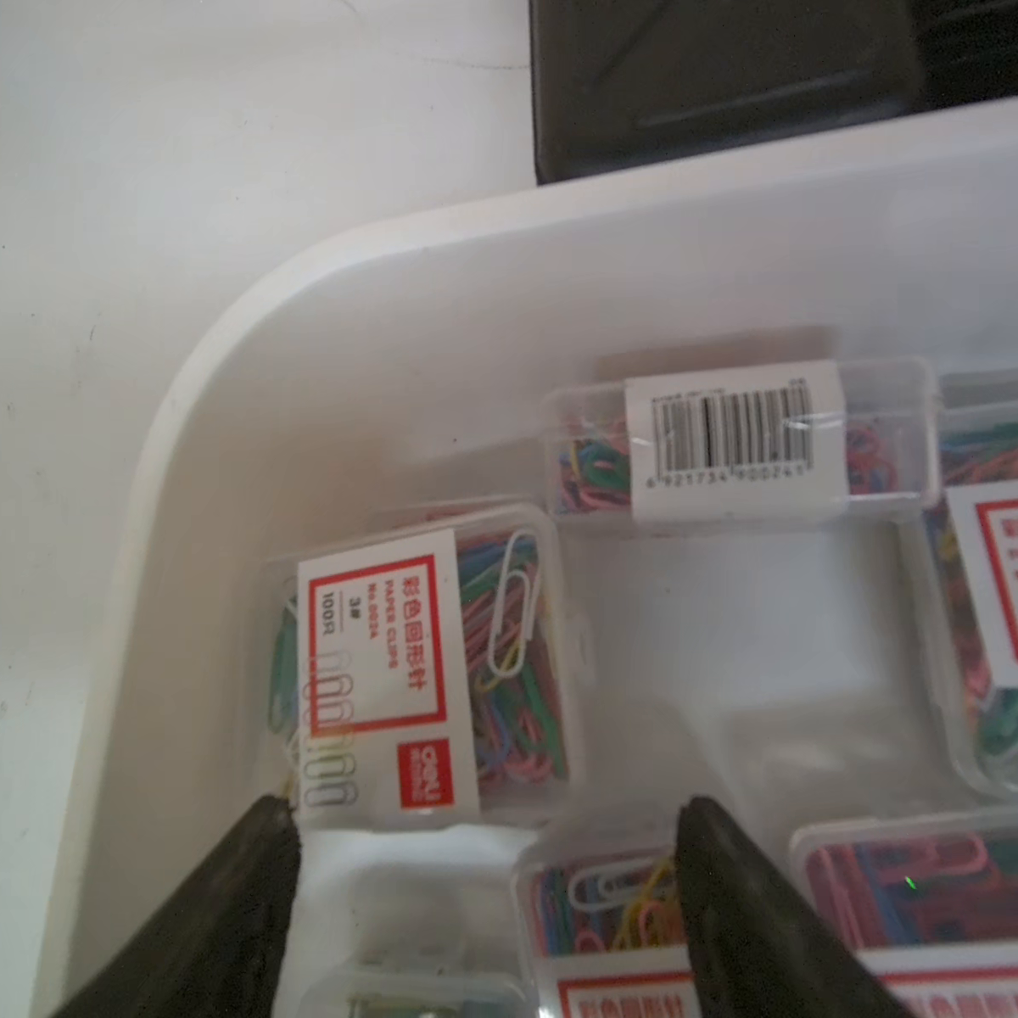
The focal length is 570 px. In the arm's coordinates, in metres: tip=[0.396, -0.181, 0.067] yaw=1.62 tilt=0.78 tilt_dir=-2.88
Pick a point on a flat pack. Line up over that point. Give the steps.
Flat pack: at (423, 671)
Going straight down, the gripper lands at: (490, 828)
Gap right in the picture ≈ -0.012 m
Gap up in the picture ≈ 0.025 m
Picture right, in the arm's axes = (cos(yaw), sin(yaw)) = (cos(1.62), sin(1.62)) = (-0.049, 0.999)
Picture up, in the arm's axes = (-sin(yaw), cos(yaw)) = (-0.999, -0.049)
Move = gap right × picture right + gap up × picture up = -0.012 × (-0.049, 0.999) + 0.025 × (-0.999, -0.049) = (-0.024, -0.013) m
New position = tip + move = (0.396, -0.181) + (-0.024, -0.013) = (0.372, -0.194) m
Length of the move = √((-0.024)² + (-0.013)²) = 0.027 m
Lined up before moving (within 0.02 m)? 0.027 ≥ 0.02, so no
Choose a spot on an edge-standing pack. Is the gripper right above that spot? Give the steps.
Edge-standing pack: at (735, 442)
Going straight down, the gripper lands at: (490, 828)
Gap right in the picture ≈ 0.046 m
Gap up in the picture ≈ 0.060 m
Picture right, in the arm's axes = (cos(yaw), sin(yaw)) = (cos(1.62), sin(1.62)) = (-0.049, 0.999)
Picture up, in the arm's axes = (-sin(yaw), cos(yaw)) = (-0.999, -0.049)
Move = gap right × picture right + gap up × picture up = 0.046 × (-0.049, 0.999) + 0.060 × (-0.999, -0.049) = (-0.062, 0.043) m
New position = tip + move = (0.396, -0.181) + (-0.062, 0.043) = (0.334, -0.138) m
Length of the move = √((-0.062)² + 0.043²) = 0.075 m
Lined up (within 0.02 m)? 0.075 ≥ 0.02, so no
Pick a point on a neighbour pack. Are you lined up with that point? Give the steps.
Neighbour pack: at (602, 900)
Going straight down, the gripper lands at: (490, 828)
Gap right in the picture ≈ 0.017 m
Gap up in the picture ≈ -0.017 m
Picture right, in the arm's axes = (cos(yaw), sin(yaw)) = (cos(1.62), sin(1.62)) = (-0.049, 0.999)
Picture up, in the arm's axes = (-sin(yaw), cos(yaw)) = (-0.999, -0.049)
Move = gap right × picture right + gap up × picture up = 0.017 × (-0.049, 0.999) + (-0.017) × (-0.999, -0.049) = (0.016, 0.018) m
New position = tip + move = (0.396, -0.181) + (0.016, 0.018) = (0.412, -0.163) m
Length of the move = √(0.016² + 0.018²) = 0.024 m
Lined up (within 0.02 m)? 0.024 ≥ 0.02, so no
